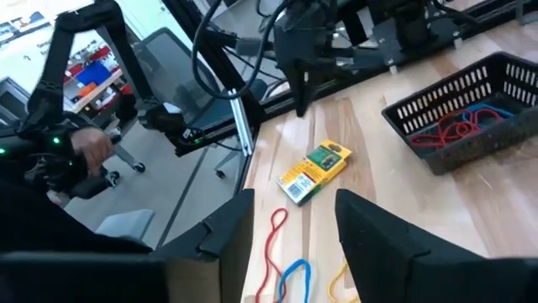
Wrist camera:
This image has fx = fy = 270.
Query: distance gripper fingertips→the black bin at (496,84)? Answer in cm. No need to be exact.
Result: 38 cm
